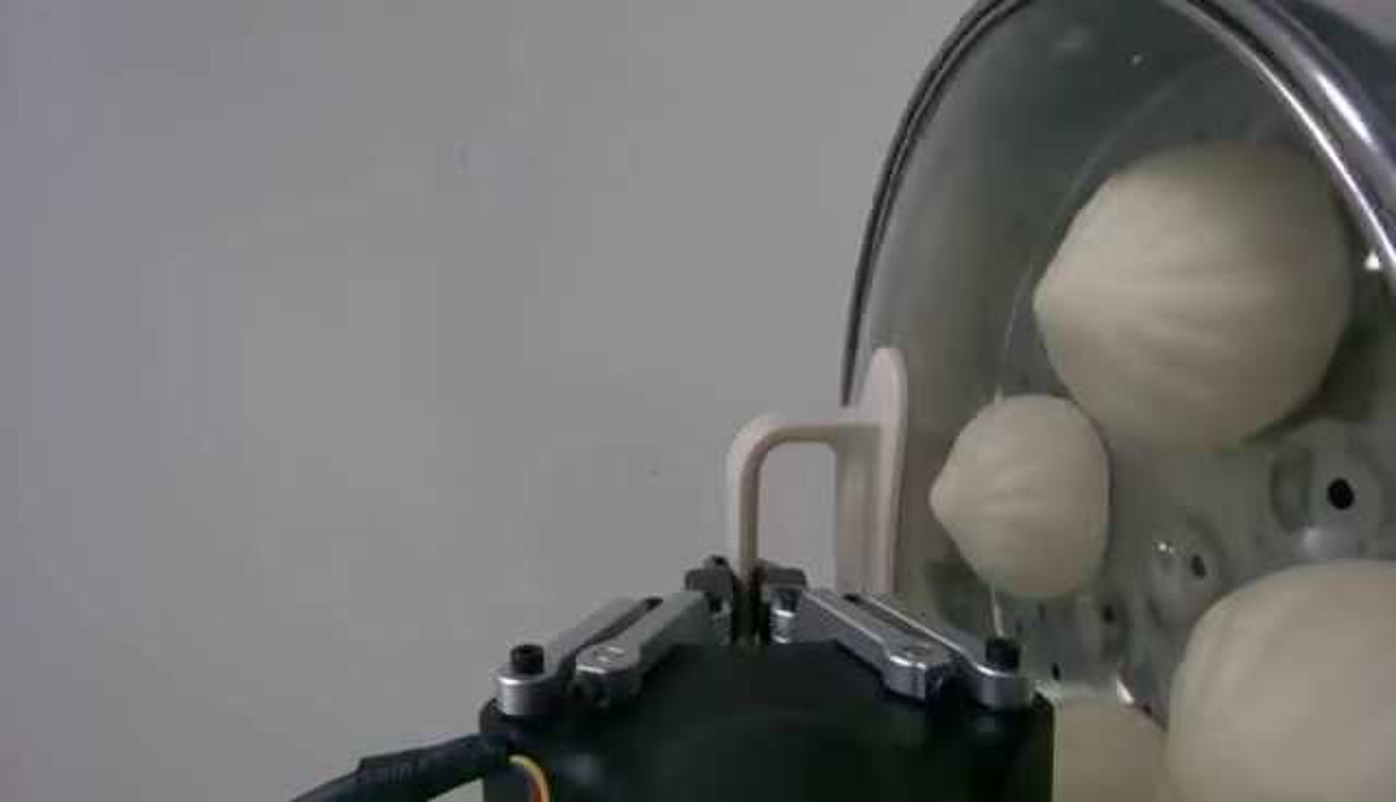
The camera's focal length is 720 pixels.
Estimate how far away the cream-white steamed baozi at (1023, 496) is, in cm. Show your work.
Actual span ≈ 6.4 cm
Opposite edges: (930, 496), (1106, 496)
Span in the image = 1106 − 930 = 176 px
Depth = focal length × actual span ÷ span in the image = 720 × 6.4 ÷ 176 = 26.2 cm
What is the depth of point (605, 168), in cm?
50.4
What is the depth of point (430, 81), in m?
0.490
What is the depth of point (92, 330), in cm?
51.8
